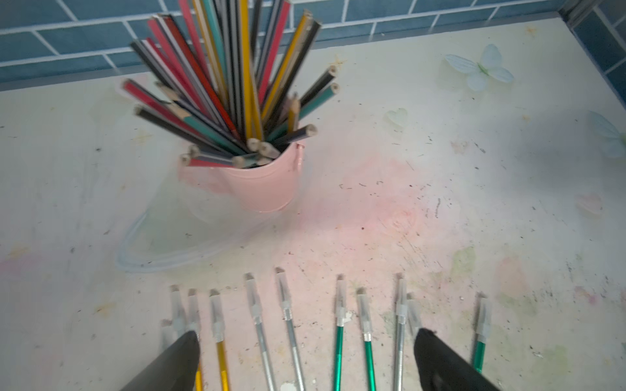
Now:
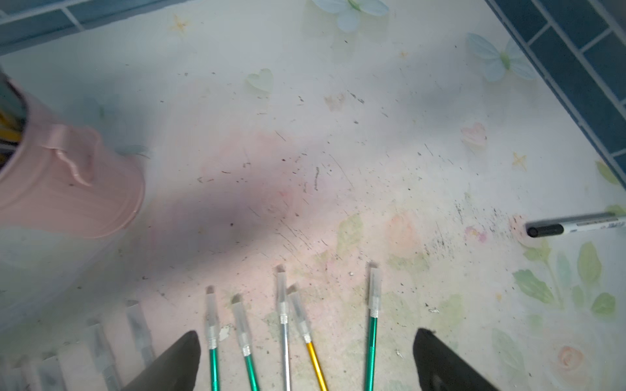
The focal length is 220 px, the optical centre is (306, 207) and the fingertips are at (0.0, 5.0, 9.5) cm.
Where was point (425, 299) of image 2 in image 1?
[530, 341]
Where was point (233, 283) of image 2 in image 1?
[359, 277]
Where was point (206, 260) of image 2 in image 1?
[339, 252]
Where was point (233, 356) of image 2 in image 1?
[353, 339]
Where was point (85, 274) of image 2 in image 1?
[248, 238]
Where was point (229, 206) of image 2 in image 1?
[362, 213]
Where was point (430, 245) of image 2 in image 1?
[538, 293]
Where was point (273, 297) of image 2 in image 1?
[391, 299]
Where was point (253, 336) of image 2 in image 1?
[372, 326]
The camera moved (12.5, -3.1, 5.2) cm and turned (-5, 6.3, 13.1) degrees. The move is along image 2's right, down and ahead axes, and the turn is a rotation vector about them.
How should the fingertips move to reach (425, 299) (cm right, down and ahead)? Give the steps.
Match in image 1: (530, 341)
Lens distortion: small
Without the rotation = (530, 341) rotated by (5, -6.3, -13.1) degrees = (497, 261)
Shift in x = 497 - 425 = 72 px
Pixels from centre = 497 - 306 = 191 px
Depth = (focal length * move right - pixels from centre * move ahead) / shift = (220 * 12.5 - 191 * 5.2) / 72 = (2750 - 993.2) / 72 = 1756.8 / 72 = 24.4 cm
Right of the camera ≈ 13.3 cm
Down from the camera ≈ 9.5 cm
From the fingertips = (right, down, depth) - fingertips = (13.3, 9.5, 24.4) - (0.0, 5.0, 9.5) = (13.3, 4.5, 14.9) cm
Would closing now pinch that exact spot? no
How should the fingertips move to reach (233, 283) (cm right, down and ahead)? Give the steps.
Match in image 1: (359, 277)
Lens distortion: small
Without the rotation = (359, 277) rotated by (5, -6.3, -13.1) degrees = (345, 245)
Shift in x = 345 - 233 = 112 px
Pixels from centre = 345 - 306 = 39 px
Depth = (focal length * move right - pixels from centre * move ahead) / shift = (220 * 12.5 - 39 * 5.2) / 112 = (2750 - 202.8) / 112 = 2547.2 / 112 = 22.7 cm
Right of the camera ≈ -7.5 cm
Down from the camera ≈ 7.3 cm
From the fingertips = (right, down, depth) - fingertips = (-7.5, 7.3, 22.7) - (0.0, 5.0, 9.5) = (-7.5, 2.3, 13.2) cm
Would closing now pinch that exact spot? no
